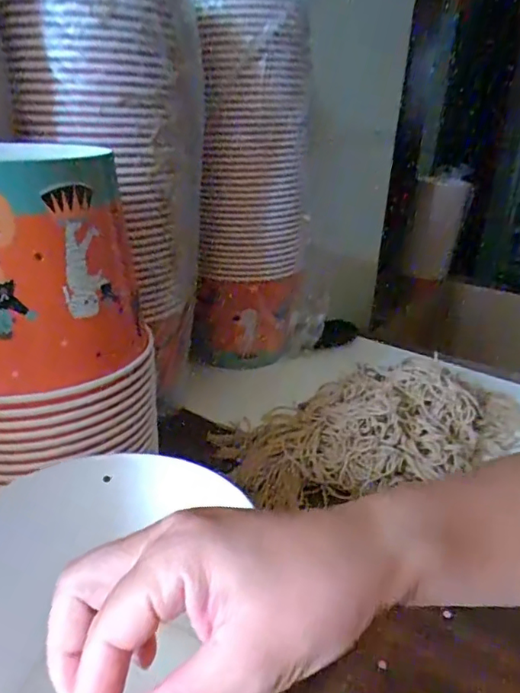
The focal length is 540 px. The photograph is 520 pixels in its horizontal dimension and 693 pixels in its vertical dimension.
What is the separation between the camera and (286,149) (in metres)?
0.669

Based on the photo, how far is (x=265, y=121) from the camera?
64.5 cm

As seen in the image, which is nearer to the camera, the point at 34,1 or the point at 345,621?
the point at 345,621

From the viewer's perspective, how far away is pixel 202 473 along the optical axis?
1.060ft

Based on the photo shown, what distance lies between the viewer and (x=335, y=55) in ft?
2.140

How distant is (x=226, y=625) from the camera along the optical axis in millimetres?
175

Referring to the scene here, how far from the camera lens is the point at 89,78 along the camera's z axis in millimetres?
440

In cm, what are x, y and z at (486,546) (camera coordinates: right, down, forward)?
(10.2, 9.0, 24.6)

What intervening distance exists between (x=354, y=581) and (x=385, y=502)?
4.9 centimetres

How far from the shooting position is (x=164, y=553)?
0.595 ft

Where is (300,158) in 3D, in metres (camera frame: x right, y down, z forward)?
(0.049, -0.232, 0.679)

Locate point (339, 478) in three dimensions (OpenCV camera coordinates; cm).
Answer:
(7.5, 12.5, 51.2)

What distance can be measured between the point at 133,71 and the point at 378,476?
407mm

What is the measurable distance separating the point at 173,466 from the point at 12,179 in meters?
0.185

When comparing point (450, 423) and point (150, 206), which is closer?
point (150, 206)

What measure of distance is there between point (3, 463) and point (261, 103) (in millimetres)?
481

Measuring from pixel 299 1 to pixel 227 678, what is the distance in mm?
630

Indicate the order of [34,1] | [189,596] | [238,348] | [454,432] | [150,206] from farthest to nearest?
[238,348] > [454,432] > [150,206] > [34,1] > [189,596]

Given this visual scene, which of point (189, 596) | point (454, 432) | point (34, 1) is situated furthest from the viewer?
point (454, 432)

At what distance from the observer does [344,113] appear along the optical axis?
0.772 meters

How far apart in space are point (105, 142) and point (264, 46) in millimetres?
227

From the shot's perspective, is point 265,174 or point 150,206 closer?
point 150,206

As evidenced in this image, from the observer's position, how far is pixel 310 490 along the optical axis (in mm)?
502
